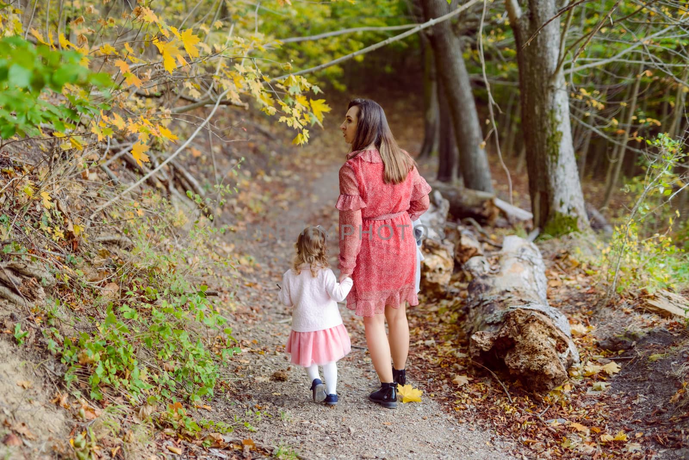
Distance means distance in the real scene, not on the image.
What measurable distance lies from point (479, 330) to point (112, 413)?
112 inches

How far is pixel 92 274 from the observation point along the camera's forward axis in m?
3.51

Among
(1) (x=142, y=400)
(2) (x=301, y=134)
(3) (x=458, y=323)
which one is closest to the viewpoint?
(1) (x=142, y=400)

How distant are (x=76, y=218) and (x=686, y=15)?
6080 mm

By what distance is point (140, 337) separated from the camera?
3.14m

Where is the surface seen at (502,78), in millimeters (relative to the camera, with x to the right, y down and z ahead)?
(6051, -5803, 18422)

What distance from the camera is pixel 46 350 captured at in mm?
2729

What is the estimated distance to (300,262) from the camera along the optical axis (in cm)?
333

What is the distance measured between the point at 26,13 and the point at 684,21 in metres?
6.47

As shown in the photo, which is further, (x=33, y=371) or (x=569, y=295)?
(x=569, y=295)

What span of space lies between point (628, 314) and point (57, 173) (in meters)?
4.85

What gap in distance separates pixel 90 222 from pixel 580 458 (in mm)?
3939

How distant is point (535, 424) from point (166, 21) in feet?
20.6

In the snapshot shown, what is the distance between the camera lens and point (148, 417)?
2703 mm

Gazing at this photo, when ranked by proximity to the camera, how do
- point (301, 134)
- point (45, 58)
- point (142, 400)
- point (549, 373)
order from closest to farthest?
point (45, 58)
point (142, 400)
point (549, 373)
point (301, 134)

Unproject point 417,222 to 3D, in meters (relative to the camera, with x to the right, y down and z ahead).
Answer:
(0.57, -0.06, 3.73)

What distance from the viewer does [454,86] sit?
371 inches

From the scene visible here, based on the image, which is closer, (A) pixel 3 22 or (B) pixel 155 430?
(B) pixel 155 430

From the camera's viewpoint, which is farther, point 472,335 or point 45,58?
point 472,335

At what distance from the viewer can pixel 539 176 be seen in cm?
668

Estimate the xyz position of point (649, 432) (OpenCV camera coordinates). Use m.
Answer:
(1.89, 1.25, 2.98)

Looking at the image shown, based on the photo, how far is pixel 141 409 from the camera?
2.74 m

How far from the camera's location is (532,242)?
21.7 feet
